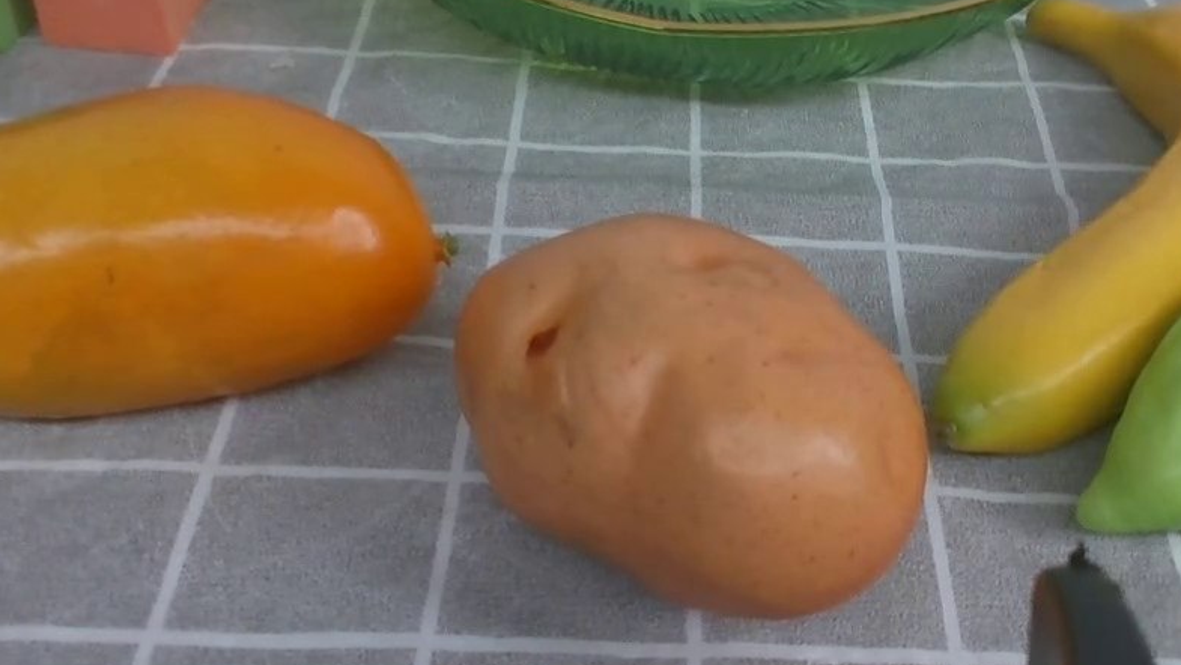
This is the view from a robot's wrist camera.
What gripper opening do I need for the potato located at (692, 408)? No need to be exact. Reply in plain English.
The width across the potato located at (692, 408) works out to 3 inches.
how far away is the potato located at (692, 408) from the camera in this shot
No need to be exact. Reply in plain English.
Relative to the camera, the potato located at (692, 408) sits at a depth of 9 inches.
